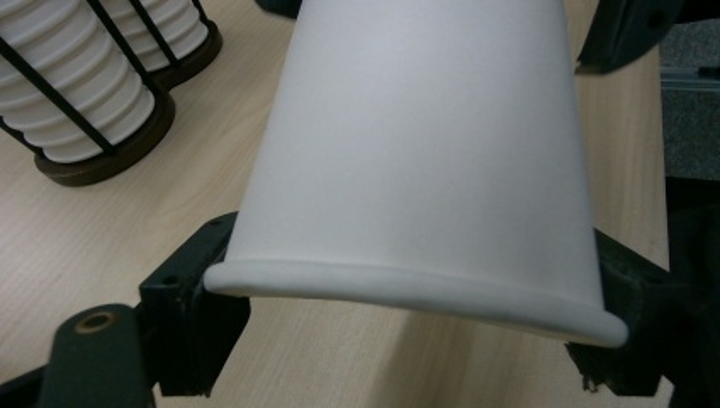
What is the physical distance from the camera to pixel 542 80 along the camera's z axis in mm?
62

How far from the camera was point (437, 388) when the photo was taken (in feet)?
0.452

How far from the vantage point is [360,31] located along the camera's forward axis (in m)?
0.061

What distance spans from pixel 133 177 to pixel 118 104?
1.93 inches

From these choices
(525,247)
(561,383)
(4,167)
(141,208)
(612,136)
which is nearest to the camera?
(525,247)

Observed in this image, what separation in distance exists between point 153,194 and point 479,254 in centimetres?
24.0

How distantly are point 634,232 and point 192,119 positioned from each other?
0.282 meters

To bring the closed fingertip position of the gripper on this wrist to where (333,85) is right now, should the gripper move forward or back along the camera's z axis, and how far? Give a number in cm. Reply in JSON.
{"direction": "back", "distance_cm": 5.5}

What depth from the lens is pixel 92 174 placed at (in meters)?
0.248

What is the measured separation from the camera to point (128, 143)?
252mm

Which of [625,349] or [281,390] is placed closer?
[625,349]

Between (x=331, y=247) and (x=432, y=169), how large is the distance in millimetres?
17

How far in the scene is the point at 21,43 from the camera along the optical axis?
0.194 m

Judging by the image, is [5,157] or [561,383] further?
[5,157]

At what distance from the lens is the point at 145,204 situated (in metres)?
0.231

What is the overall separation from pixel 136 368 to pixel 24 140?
0.289 metres

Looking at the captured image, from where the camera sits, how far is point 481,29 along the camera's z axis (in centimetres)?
6.0

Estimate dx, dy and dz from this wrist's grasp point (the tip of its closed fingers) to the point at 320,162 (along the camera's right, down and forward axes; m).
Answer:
(-0.015, -0.014, -0.059)

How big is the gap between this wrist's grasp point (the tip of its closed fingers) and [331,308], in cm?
6.9

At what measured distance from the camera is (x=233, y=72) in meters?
0.306

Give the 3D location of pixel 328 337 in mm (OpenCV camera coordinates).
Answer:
(-14, 57, 158)

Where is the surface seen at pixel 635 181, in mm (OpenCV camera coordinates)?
(130, -11, 173)

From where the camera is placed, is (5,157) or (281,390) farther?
(5,157)

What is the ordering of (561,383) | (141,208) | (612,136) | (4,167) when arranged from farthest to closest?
(4,167), (141,208), (612,136), (561,383)

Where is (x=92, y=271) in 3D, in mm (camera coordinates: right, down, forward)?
(-152, 38, 207)

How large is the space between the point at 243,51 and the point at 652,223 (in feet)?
1.040

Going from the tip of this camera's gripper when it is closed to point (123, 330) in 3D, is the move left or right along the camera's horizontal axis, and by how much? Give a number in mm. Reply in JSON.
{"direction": "left", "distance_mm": 47}
